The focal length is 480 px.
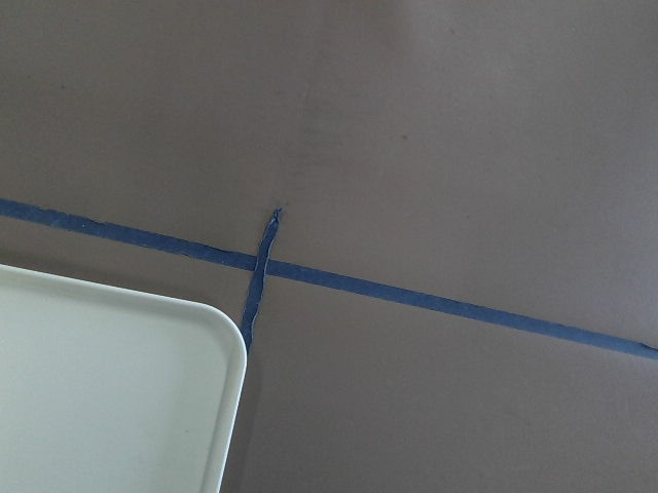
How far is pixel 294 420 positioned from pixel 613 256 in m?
0.27

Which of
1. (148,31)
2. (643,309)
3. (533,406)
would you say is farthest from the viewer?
(643,309)

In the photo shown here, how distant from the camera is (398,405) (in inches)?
12.42

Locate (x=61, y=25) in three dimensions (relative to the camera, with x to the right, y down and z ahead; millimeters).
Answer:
(-170, -142, 301)

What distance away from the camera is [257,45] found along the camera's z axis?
32.5 cm

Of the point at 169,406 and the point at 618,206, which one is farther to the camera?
the point at 618,206

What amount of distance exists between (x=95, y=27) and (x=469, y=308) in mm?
310

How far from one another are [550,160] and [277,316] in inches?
9.22

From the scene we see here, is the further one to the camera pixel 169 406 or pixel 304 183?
pixel 304 183

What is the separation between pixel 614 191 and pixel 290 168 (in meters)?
0.25

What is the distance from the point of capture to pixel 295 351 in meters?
0.31

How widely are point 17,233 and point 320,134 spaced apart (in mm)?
196

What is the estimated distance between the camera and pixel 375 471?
12.11 inches

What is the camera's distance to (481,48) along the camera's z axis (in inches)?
14.13

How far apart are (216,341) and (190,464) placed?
0.07 m

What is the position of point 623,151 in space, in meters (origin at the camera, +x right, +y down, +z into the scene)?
(0.230, -0.077, 0.374)

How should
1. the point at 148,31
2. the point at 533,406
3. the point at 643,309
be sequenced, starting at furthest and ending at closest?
1. the point at 643,309
2. the point at 533,406
3. the point at 148,31

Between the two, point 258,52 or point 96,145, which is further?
point 258,52

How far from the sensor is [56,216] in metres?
0.29

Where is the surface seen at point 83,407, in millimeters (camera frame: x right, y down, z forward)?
(-142, 92, 276)

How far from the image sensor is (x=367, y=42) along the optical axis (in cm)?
34.1

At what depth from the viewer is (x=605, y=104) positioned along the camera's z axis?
375mm

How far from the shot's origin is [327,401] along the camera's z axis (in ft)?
1.01
